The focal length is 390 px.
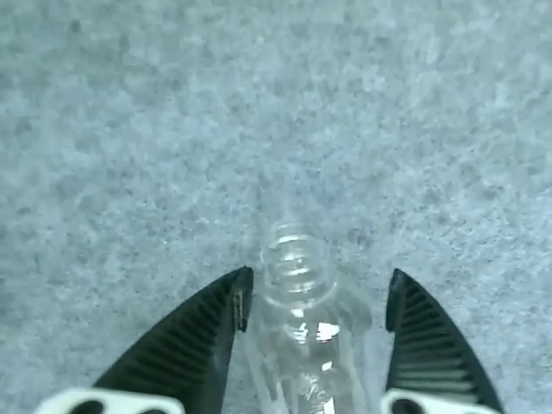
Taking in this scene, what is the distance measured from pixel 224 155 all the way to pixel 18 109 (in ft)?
0.209

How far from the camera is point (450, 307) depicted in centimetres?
14.3

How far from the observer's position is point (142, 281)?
14.1cm

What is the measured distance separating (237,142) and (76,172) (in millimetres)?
53

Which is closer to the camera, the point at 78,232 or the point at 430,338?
the point at 430,338

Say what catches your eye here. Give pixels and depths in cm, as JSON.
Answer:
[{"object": "uncapped bottle", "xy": [297, 260], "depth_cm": 13.2}]

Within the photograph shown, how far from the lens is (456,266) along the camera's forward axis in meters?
0.136

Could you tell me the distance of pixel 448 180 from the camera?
124 mm

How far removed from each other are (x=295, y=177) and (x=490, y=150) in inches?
2.38

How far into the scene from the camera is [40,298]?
145mm

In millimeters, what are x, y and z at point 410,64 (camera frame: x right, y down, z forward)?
(36, -41, 111)

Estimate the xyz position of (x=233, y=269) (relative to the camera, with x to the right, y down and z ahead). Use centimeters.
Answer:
(-1.9, 2.2, 13.8)

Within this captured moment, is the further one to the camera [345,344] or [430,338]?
[345,344]

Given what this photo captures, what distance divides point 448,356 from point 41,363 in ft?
0.509

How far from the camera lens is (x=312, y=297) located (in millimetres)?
134

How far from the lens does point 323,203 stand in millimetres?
128

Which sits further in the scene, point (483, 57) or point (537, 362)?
point (537, 362)

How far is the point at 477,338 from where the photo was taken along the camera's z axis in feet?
0.485
